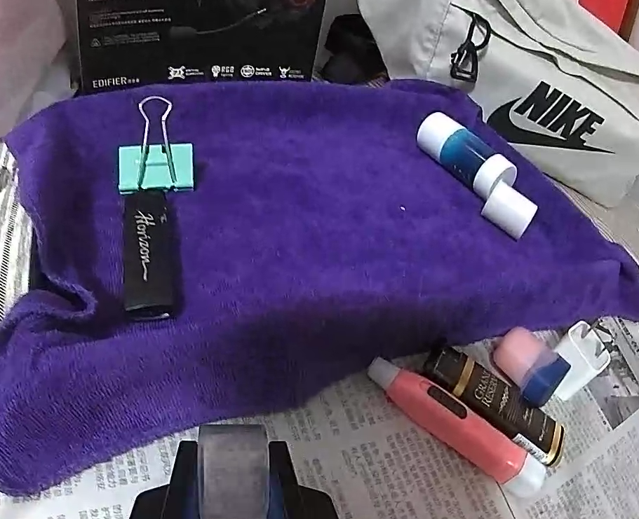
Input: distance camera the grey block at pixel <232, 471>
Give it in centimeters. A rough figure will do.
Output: 10 centimeters.
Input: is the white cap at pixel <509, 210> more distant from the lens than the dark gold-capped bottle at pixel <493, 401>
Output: yes
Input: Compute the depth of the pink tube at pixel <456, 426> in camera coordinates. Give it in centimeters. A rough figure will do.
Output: Estimated at 15 centimeters.
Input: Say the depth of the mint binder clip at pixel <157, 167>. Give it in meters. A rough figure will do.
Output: Around 0.22 meters.
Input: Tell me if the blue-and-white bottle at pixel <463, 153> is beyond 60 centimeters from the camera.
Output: no
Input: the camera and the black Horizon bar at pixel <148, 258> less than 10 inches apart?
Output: yes
